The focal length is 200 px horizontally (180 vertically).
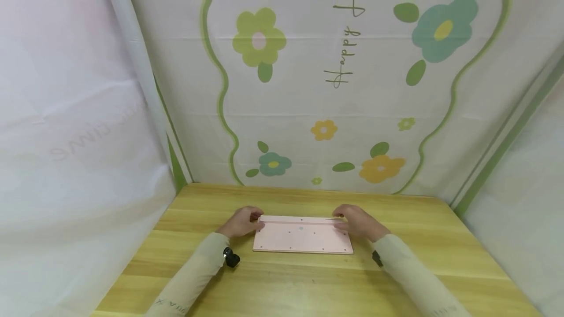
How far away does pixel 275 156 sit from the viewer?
2.348 feet

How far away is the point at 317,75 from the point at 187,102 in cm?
39.2

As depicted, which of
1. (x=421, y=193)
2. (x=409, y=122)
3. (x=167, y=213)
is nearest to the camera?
(x=409, y=122)

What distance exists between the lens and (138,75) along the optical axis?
1.734ft

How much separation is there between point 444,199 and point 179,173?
1.00 m

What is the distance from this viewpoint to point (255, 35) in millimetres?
479

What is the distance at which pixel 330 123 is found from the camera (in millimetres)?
623

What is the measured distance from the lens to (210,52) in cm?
51.3

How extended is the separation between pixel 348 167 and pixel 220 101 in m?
0.49

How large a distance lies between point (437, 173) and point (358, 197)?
28.6 centimetres

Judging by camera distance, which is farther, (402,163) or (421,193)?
(421,193)

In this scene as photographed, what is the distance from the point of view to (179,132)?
68.4cm

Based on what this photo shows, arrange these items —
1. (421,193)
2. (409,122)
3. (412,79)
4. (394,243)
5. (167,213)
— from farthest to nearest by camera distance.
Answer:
1. (421,193)
2. (167,213)
3. (409,122)
4. (412,79)
5. (394,243)

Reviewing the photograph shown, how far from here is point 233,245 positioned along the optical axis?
0.59 metres

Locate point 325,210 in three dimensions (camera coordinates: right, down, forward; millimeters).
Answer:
(164, 215, 775)

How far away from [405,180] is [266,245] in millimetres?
562

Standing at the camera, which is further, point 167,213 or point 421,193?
point 421,193

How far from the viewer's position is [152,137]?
0.59 metres

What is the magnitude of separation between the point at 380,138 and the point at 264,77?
1.342 ft

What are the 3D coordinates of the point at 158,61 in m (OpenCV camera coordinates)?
(-0.329, -0.286, 0.541)

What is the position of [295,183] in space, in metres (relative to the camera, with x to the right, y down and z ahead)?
(0.052, 0.106, 0.802)

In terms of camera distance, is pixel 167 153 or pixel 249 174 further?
pixel 249 174

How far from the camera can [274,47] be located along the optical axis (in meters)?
0.49
